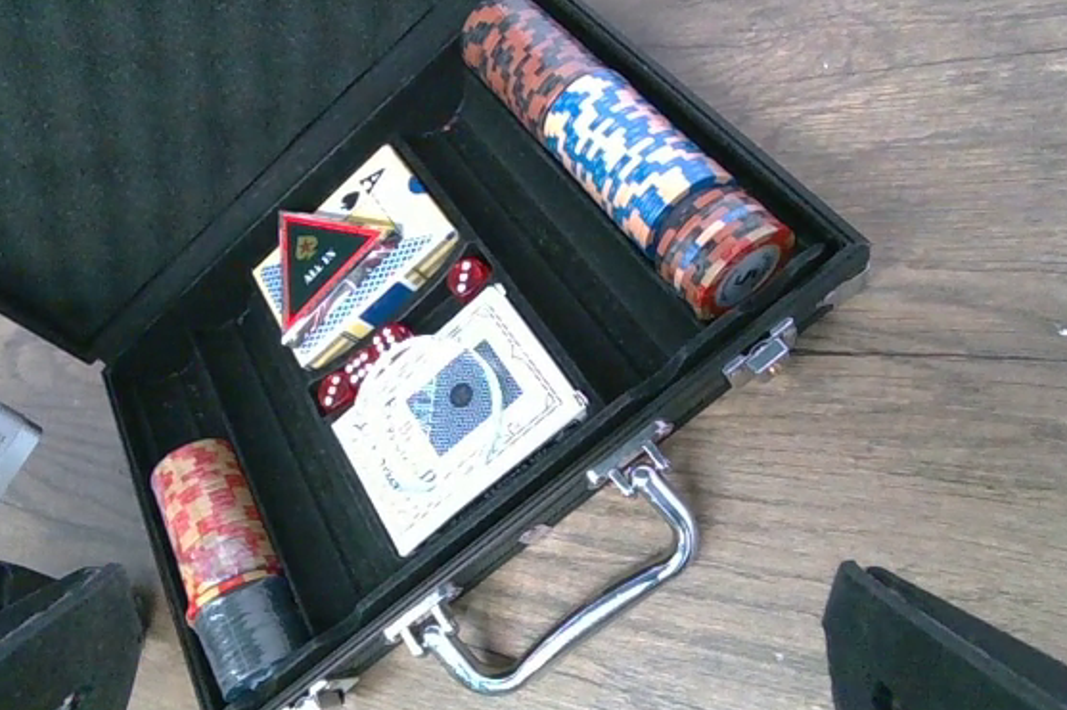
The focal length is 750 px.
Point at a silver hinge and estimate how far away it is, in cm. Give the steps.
Location: (767, 355)
Edge pixels: (730, 383), (796, 334)
Size in pixels = sqrt((796 - 730)**2 + (383 - 334)**2) = 82 px
Physical size ~ 2.6 cm
Distance = focal length * physical size / size in pixels = 750 * 2.6 / 82 = 23.8 cm
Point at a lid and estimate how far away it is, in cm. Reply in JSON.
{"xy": [90, 62], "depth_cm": 31.9}
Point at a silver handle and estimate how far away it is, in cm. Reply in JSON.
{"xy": [430, 630], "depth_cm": 26.7}
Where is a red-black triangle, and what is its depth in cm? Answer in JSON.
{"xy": [324, 249], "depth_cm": 33.3}
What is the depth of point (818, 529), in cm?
24.2
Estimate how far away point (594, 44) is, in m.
0.306
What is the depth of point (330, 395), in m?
0.327
